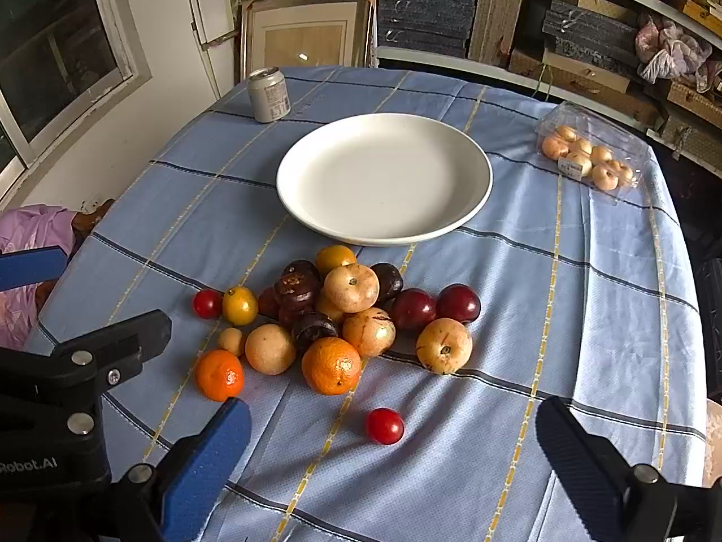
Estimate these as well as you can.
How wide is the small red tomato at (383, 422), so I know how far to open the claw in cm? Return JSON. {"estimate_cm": 2.9}
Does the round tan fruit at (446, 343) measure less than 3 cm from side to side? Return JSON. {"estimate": false}
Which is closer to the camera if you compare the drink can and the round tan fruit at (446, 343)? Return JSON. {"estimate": "round tan fruit"}
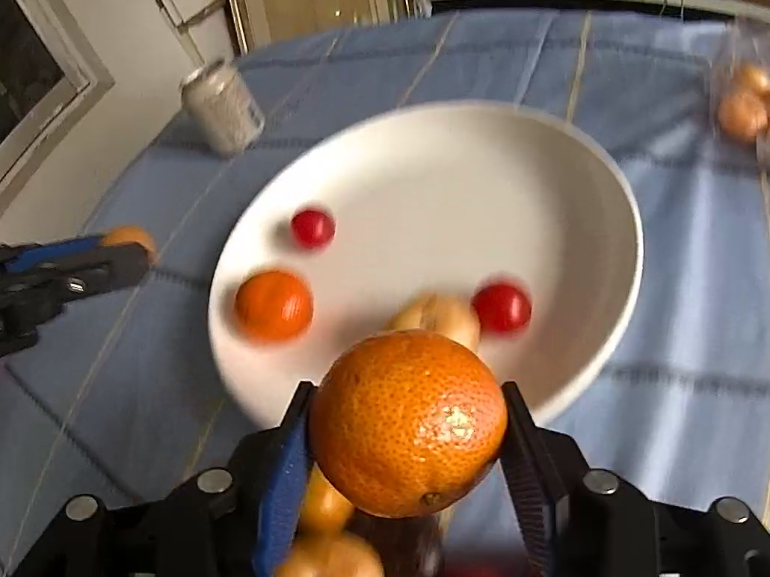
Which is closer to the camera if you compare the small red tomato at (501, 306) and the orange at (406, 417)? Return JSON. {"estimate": "orange"}
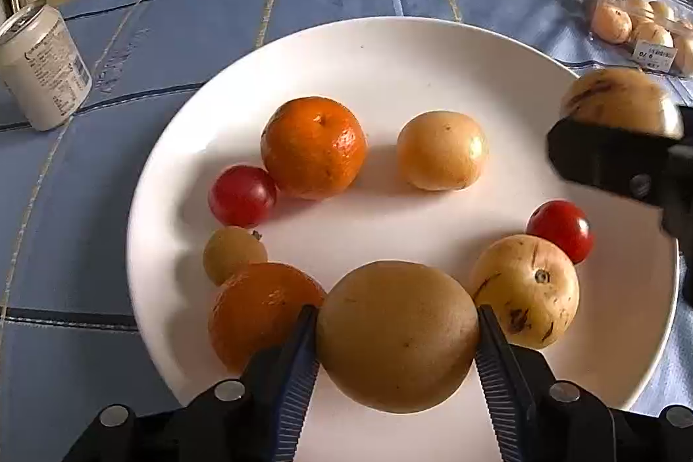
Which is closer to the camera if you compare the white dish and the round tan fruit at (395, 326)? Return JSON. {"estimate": "round tan fruit"}
